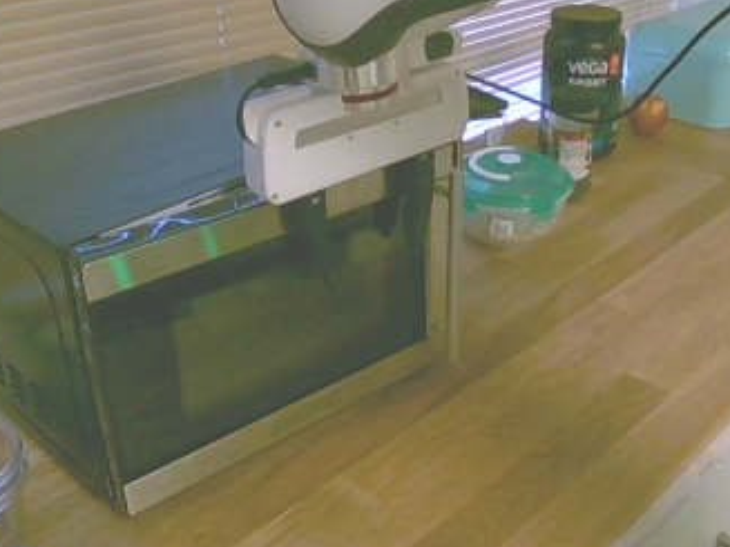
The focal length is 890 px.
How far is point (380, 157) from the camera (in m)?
0.71
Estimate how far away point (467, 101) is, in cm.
74.5
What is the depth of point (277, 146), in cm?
65.1
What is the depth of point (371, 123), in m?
0.70
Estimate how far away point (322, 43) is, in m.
0.53
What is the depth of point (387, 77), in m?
0.66
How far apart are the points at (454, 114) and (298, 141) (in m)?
0.15
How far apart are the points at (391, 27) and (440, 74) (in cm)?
21.6
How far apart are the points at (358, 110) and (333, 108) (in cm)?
2.5
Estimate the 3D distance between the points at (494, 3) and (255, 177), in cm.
21.6
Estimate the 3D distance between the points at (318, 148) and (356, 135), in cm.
3.5
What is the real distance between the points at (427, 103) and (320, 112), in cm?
10.2
